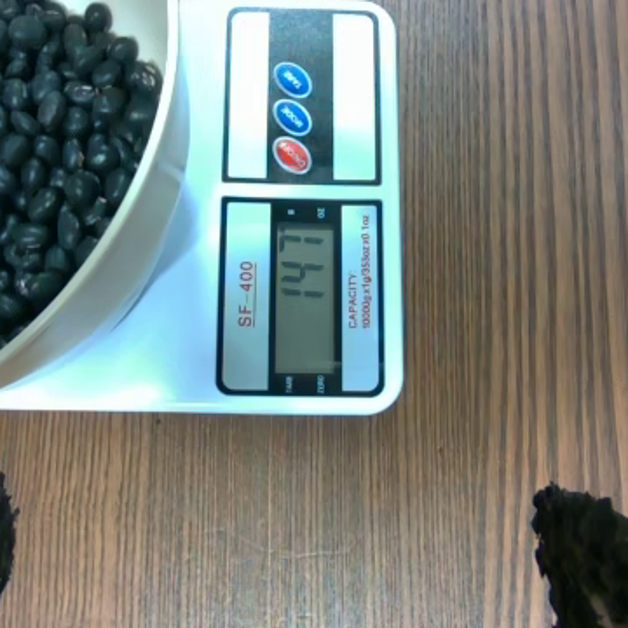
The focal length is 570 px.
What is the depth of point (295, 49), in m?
0.21
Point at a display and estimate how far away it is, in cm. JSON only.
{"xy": [306, 241], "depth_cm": 19.6}
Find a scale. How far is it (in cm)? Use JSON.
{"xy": [259, 332], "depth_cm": 19.1}
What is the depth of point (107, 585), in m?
0.20
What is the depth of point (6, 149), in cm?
16.4
